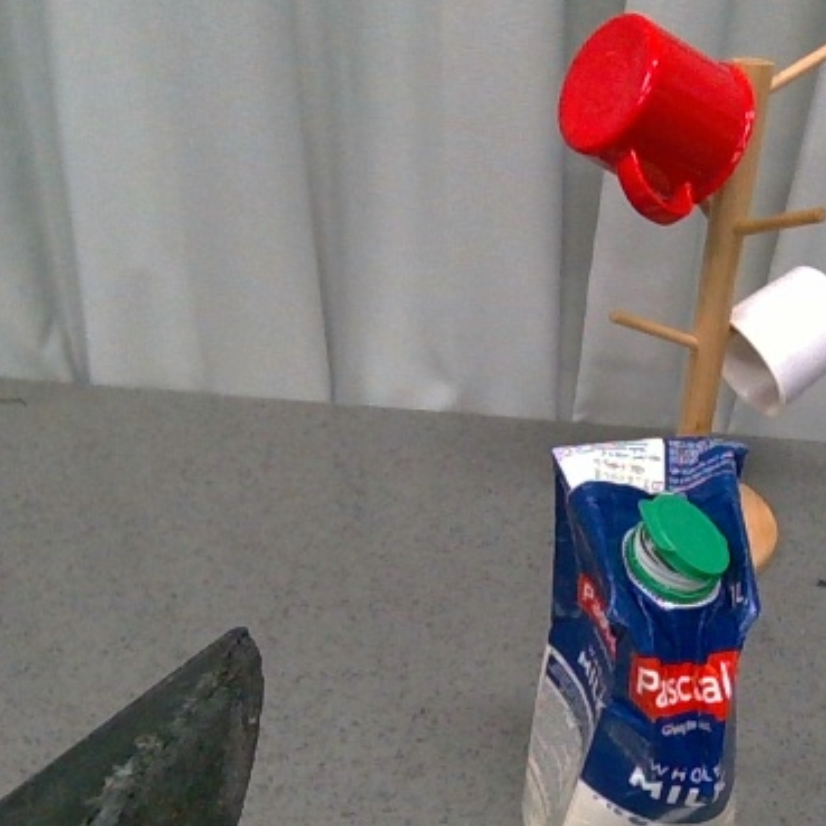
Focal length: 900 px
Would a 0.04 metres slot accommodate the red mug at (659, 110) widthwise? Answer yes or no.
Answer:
No.
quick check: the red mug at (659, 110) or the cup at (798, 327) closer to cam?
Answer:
The red mug is closest.
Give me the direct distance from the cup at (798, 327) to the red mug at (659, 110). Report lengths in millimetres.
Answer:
It comes to 168 millimetres.
